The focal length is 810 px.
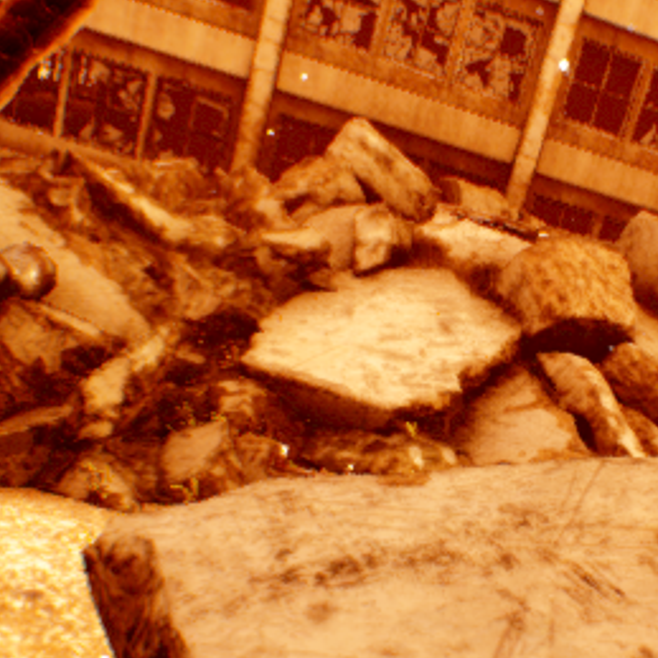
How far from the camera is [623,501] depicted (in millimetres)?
2751

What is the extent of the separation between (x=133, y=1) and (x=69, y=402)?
1037 centimetres

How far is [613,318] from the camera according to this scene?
9.80m

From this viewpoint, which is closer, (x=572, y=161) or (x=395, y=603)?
(x=395, y=603)

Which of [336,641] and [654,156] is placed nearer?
[336,641]

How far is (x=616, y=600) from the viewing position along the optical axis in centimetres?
217

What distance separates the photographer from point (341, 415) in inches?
330

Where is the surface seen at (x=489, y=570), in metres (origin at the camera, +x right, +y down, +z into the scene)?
(0.50, 0.75, 2.42)

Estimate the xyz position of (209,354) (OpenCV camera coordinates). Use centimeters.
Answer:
(-121, 32, 952)

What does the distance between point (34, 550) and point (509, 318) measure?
6398mm

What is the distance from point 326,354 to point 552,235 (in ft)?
17.3

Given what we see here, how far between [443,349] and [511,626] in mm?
7258

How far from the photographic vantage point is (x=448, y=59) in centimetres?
1557

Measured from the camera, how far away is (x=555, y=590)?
7.44 feet

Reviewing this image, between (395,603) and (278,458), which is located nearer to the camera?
(395,603)

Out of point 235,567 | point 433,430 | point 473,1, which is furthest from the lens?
point 473,1

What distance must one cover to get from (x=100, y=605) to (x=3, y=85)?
2.73 m

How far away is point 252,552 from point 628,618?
1228 millimetres

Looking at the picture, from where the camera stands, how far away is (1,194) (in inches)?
379

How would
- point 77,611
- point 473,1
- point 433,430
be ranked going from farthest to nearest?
point 473,1, point 433,430, point 77,611

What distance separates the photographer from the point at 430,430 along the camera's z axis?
27.6 ft

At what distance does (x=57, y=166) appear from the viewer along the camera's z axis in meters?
10.4

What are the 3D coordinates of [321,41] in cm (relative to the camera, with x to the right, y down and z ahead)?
(4, -514, 1567)
